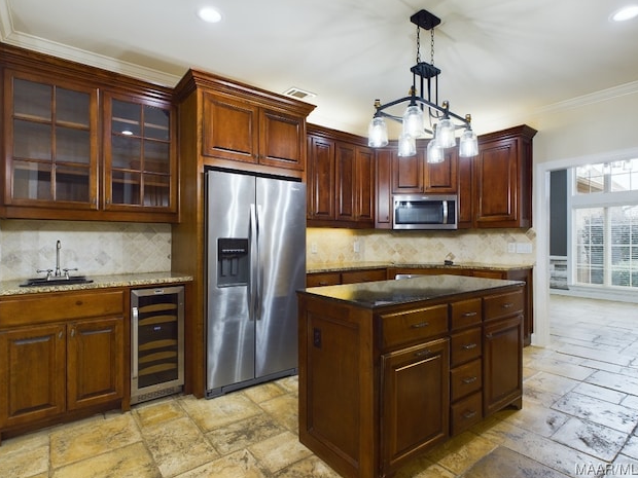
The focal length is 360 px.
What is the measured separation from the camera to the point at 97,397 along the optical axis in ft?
8.21

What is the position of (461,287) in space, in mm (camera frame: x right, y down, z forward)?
(907, 307, 2314)

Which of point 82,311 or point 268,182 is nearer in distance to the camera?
point 82,311

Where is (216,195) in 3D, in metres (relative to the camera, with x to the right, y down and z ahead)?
(-0.80, -0.34, 2.84)

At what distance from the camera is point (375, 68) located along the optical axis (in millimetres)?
3278

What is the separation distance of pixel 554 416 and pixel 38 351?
343 centimetres

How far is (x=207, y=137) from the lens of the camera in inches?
112

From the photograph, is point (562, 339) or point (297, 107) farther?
point (562, 339)

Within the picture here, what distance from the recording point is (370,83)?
3616mm

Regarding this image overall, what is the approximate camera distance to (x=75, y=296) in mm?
2414

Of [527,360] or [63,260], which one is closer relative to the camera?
[63,260]

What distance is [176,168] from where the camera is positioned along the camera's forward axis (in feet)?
10.2

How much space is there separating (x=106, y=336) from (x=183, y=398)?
0.77 m

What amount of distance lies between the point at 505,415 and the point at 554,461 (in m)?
0.51

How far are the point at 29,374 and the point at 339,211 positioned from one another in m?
3.18

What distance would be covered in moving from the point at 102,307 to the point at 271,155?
176 centimetres

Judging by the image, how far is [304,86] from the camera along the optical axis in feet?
12.1

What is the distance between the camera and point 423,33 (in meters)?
2.69

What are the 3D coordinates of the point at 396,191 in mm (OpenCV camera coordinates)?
(1021, -622, 4770)

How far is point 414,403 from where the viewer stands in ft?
6.06

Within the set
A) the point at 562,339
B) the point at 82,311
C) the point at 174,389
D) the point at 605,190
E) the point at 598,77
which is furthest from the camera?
the point at 605,190

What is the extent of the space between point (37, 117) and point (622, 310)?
846 centimetres

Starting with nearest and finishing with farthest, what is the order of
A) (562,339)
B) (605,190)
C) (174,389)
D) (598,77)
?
(174,389), (598,77), (562,339), (605,190)
